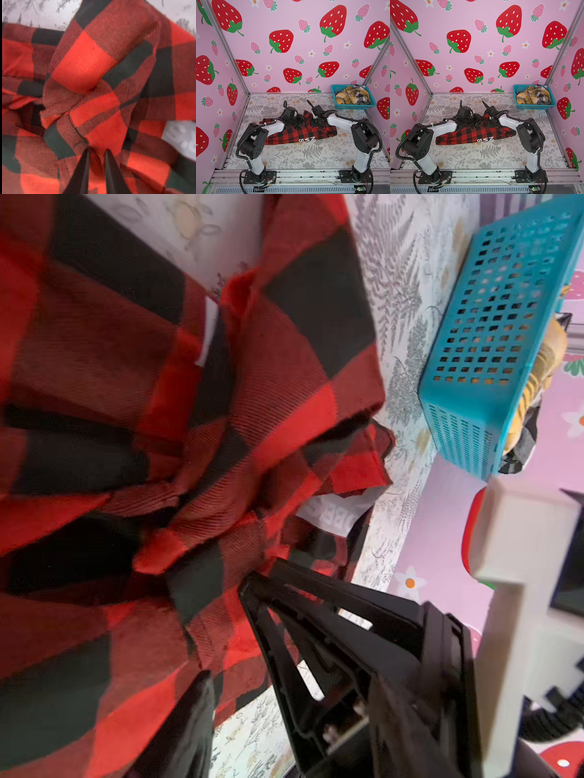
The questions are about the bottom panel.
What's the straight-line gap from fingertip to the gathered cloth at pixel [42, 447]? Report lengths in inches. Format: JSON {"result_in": 3.5}
